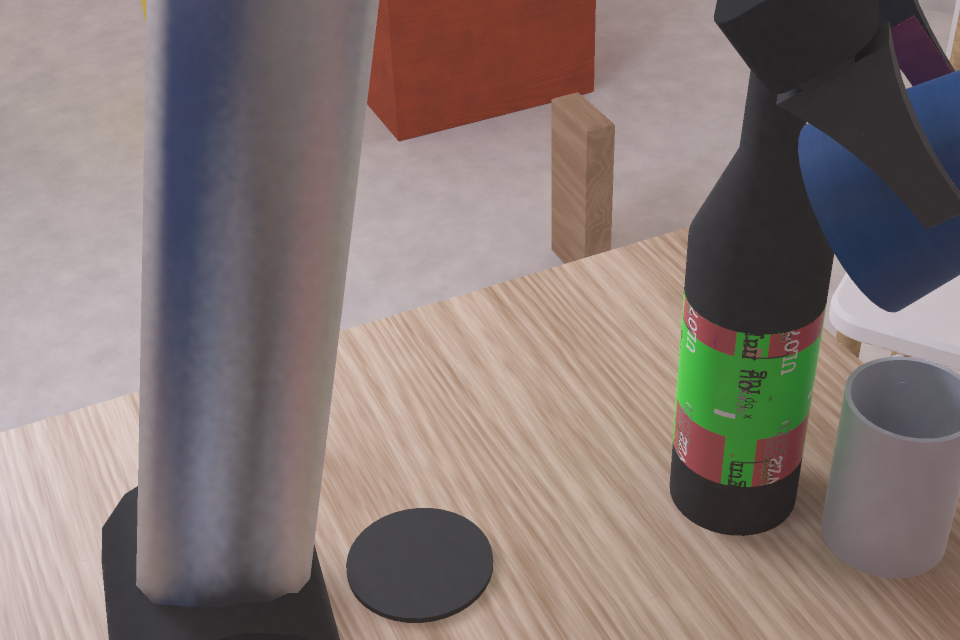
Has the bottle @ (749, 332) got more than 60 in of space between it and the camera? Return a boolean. False
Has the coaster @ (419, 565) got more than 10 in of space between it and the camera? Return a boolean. True
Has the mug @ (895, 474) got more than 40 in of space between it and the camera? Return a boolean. False
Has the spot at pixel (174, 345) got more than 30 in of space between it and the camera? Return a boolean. False
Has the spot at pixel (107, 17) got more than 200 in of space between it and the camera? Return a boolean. False
